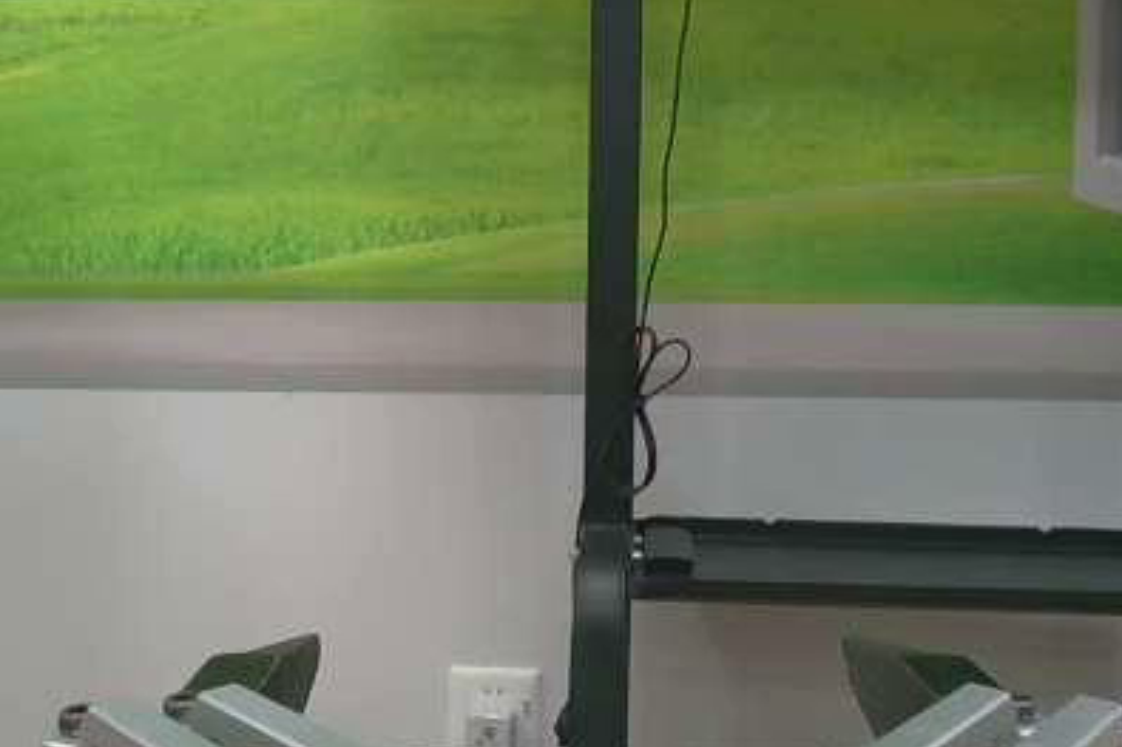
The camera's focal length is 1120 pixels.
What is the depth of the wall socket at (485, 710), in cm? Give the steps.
Physical span ≈ 8.8 cm
Edges: (450, 710), (543, 710)
Span in pixels = 543 - 450 = 93 px
Depth = focal length * physical span / span in pixels = 1120 * 8.8 / 93 = 106.0 cm
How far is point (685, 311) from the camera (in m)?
1.016
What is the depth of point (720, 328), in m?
1.014
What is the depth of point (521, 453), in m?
1.032
